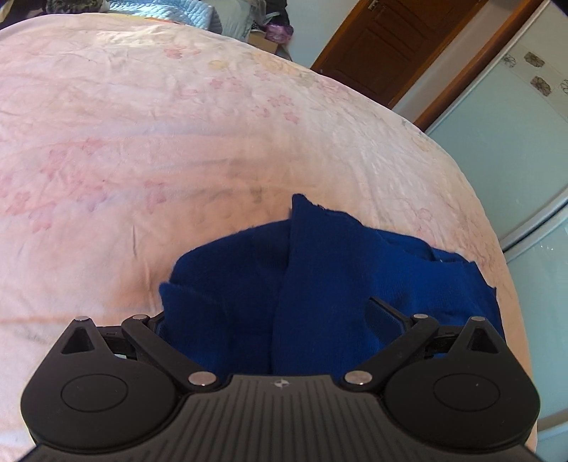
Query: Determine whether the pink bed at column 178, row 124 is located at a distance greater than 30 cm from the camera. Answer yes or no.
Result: No
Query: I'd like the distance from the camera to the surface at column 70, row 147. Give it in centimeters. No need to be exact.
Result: Approximately 15 cm
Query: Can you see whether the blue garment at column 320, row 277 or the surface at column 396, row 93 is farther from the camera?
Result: The surface at column 396, row 93
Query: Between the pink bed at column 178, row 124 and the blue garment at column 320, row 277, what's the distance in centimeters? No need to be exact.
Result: Approximately 18 cm
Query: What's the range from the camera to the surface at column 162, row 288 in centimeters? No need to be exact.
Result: Approximately 13 cm
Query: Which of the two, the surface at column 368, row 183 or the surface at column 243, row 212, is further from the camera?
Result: The surface at column 368, row 183
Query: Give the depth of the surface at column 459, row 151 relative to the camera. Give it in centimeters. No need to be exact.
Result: Approximately 102 cm
